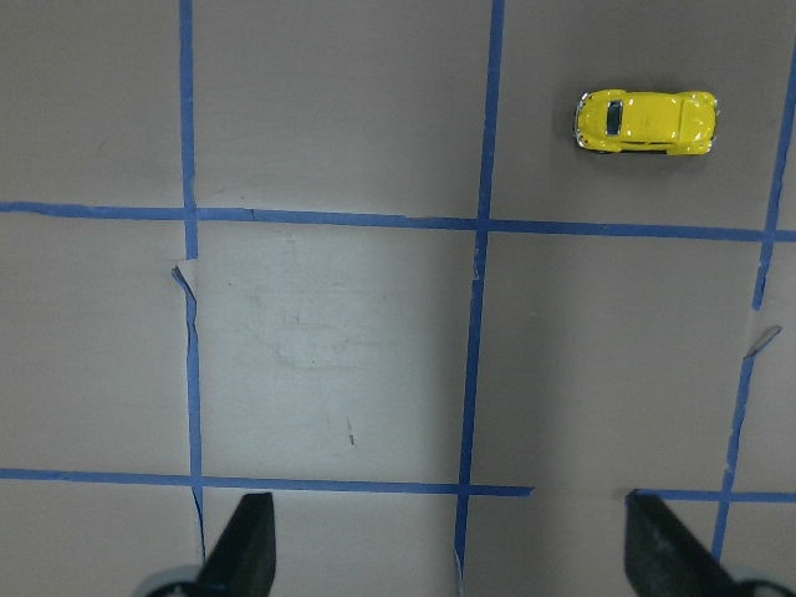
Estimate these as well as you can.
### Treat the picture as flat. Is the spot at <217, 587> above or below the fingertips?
In the picture, the spot at <217, 587> is below the fingertips.

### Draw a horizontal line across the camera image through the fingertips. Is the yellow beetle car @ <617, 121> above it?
Yes.

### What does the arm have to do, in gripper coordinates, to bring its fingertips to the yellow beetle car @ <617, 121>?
Move the gripper 14.7 cm right, 16.0 cm up and 29.3 cm forward.

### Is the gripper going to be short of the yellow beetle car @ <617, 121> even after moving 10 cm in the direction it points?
Yes

